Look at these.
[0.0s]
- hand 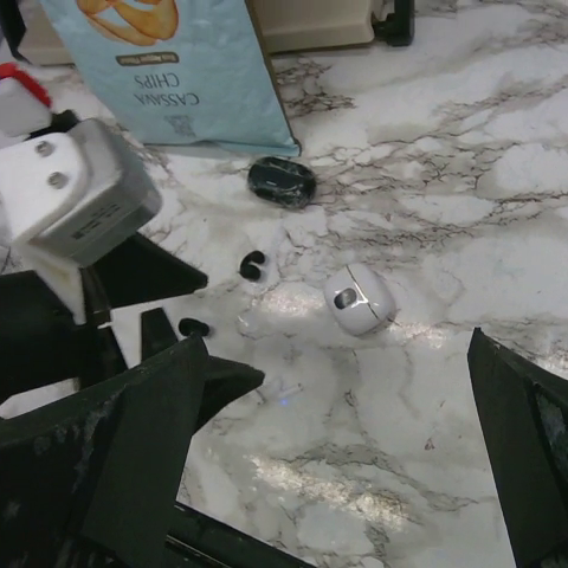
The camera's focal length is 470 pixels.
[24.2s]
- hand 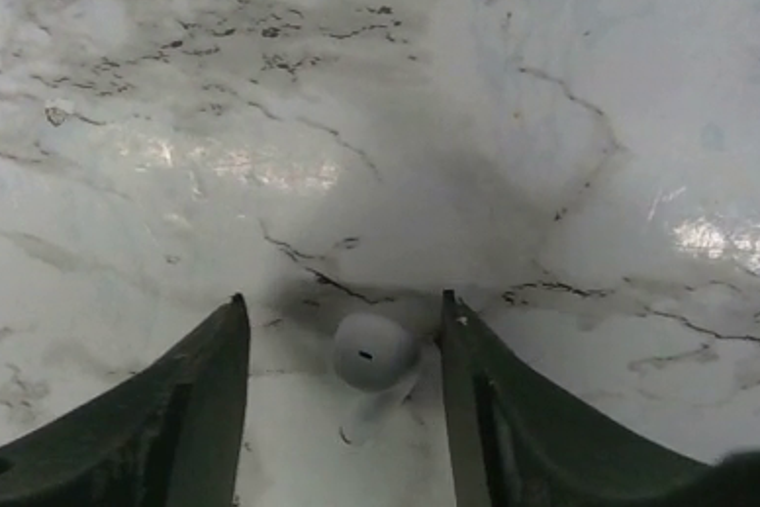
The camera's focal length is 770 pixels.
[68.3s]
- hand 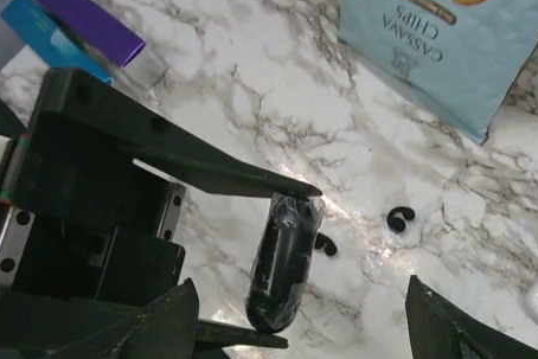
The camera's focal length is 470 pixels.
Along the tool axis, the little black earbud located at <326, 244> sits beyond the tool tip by 19.4 centimetres.
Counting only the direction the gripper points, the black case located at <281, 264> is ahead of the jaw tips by 4.0 centimetres.
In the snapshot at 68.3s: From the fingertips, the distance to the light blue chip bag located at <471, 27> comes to 30.7 centimetres.
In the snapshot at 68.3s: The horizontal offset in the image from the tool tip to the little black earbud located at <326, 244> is 1.4 centimetres to the right.
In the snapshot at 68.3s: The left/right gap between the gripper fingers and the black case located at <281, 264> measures 1.0 centimetres to the left.
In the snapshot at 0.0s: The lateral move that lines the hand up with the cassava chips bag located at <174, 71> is 13.8 centimetres to the left.
